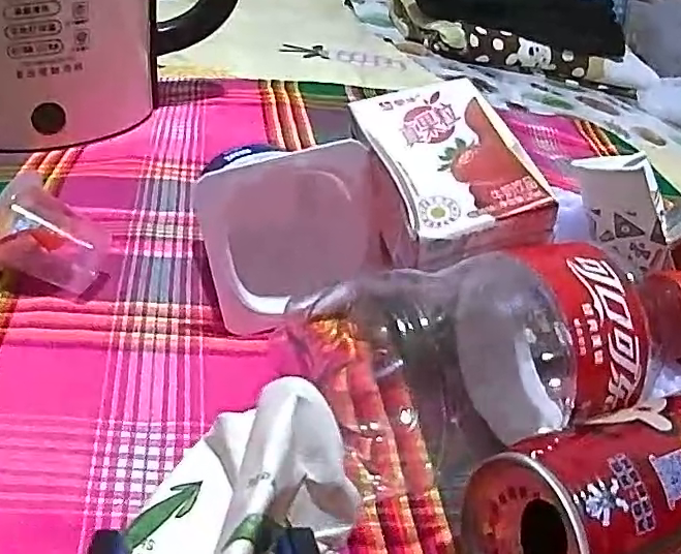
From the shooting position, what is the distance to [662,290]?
0.684 ft

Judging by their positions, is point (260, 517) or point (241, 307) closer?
point (260, 517)

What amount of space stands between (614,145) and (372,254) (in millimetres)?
372

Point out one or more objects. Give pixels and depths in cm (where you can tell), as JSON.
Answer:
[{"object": "small plastic cup", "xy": [44, 241], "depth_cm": 21.5}, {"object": "red can", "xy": [613, 510], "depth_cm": 12.0}, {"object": "red juice carton", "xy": [458, 168], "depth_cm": 20.9}, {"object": "clear cola bottle", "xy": [520, 334]}, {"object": "white tub", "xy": [282, 231], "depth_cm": 21.7}, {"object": "pink electric kettle", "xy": [55, 13], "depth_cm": 30.9}]

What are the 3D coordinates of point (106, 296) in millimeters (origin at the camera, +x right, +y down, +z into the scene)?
(-88, 6, 230)

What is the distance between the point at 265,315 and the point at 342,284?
0.031 metres

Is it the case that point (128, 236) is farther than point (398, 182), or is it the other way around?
point (128, 236)

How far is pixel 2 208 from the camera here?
0.205m

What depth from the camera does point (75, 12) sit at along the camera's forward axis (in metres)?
0.316

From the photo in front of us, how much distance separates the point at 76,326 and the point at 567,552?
0.175 m

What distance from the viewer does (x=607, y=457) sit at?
0.428 ft

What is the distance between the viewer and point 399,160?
8.33 inches

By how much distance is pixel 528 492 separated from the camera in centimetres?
13.3

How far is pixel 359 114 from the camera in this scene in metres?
0.223

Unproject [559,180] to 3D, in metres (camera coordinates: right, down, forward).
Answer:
(0.150, -0.068, 0.415)

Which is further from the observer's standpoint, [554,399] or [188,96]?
[188,96]

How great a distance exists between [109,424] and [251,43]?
0.883 m

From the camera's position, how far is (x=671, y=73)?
4.399 feet
